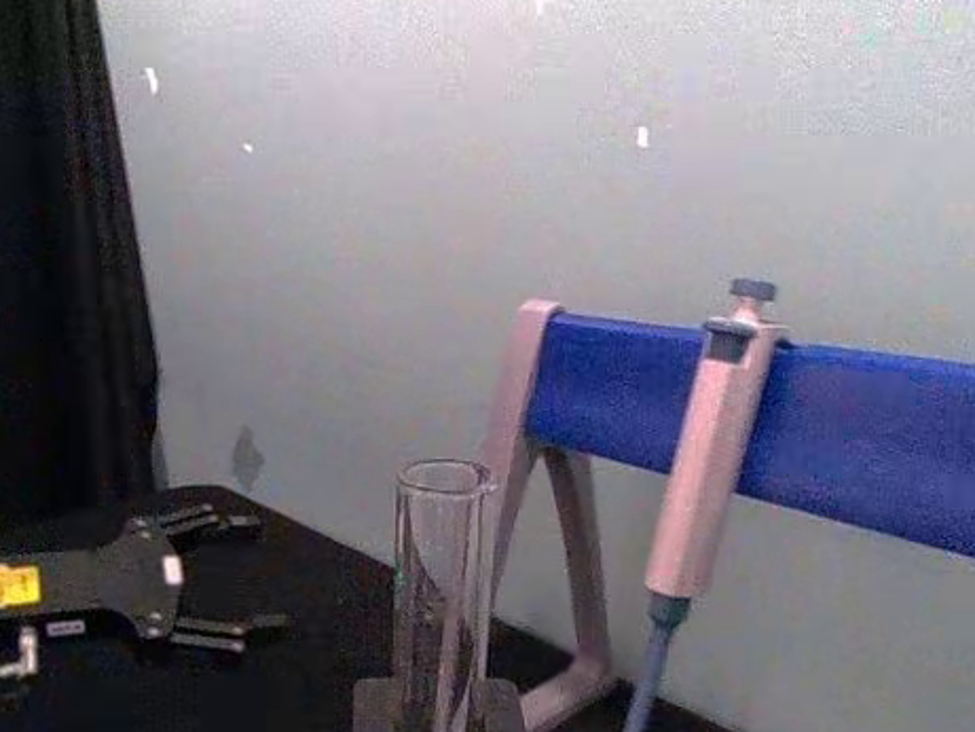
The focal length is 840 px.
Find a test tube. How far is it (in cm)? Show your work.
Pixel: (440, 610)
Edges: (395, 664), (486, 667)
Size in the image = sqrt((486 - 395)^2 + (667 - 664)^2) = 91 px
Actual size ≈ 1.5 cm
Distance = focal length * actual size / size in the image = 840 * 1.5 / 91 = 13.8 cm
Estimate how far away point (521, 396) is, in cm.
44.5
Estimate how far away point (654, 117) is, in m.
0.489
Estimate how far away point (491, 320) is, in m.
0.622
